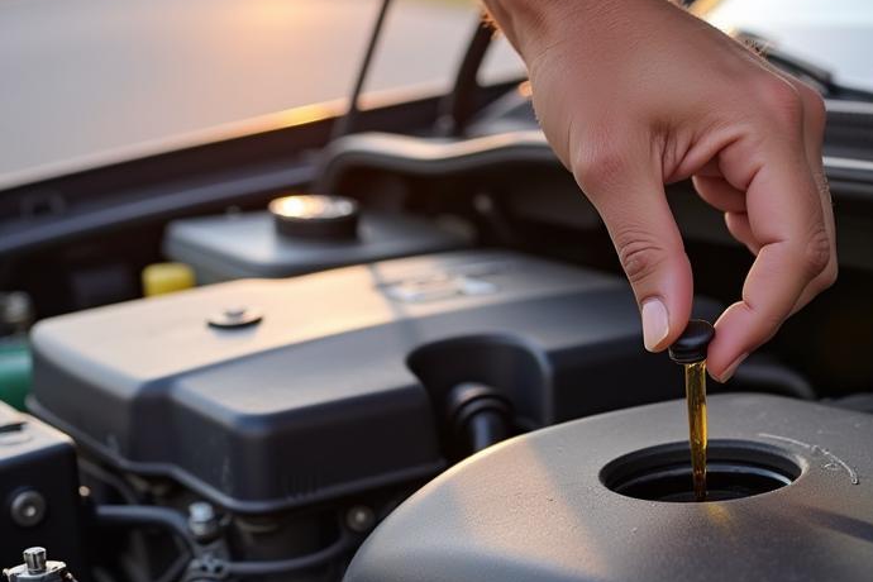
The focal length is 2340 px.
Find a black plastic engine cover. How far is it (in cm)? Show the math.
Position in the image: (335, 371)
Opposite edges: (36, 406), (642, 334)
Size in the image = √((642 − 36)² + (406 − 334)²) = 610 px
Actual size ≈ 27.3 cm
Distance = focal length × actual size ÷ size in the image = 2340 × 27.3 ÷ 610 = 104.7 cm
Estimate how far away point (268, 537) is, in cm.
98.0
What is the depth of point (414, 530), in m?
0.808
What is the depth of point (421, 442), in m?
1.002
